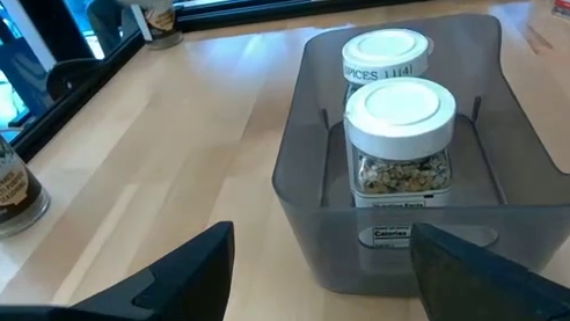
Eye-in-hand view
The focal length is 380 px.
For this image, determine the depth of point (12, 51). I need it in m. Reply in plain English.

Approximately 2.354 m.

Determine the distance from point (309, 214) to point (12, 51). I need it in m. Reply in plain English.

2.888 m

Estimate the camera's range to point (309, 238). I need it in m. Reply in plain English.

It's roughly 0.183 m from the lens.

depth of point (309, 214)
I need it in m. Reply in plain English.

I'd say 0.167 m.

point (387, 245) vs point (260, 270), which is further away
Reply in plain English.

Point (260, 270) lies farther out.

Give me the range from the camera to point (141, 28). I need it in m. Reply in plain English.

The camera is 0.572 m from point (141, 28).

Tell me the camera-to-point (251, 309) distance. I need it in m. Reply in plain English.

It's 0.219 m away.

